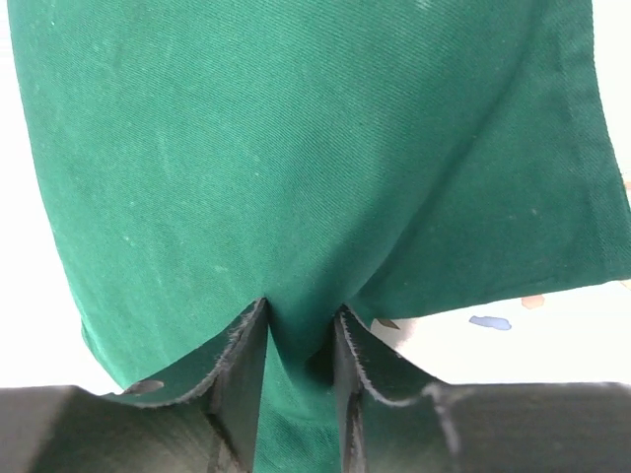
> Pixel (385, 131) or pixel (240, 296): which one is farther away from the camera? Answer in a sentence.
Pixel (240, 296), it's more distant.
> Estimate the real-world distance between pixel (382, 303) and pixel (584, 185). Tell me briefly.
roughly 8.5 centimetres
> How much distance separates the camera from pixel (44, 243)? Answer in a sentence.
Its depth is about 31.2 centimetres.
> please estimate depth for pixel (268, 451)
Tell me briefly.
Close to 16.8 centimetres.
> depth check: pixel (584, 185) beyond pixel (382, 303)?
No
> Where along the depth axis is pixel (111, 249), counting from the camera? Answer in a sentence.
I'd say 17.1 centimetres.
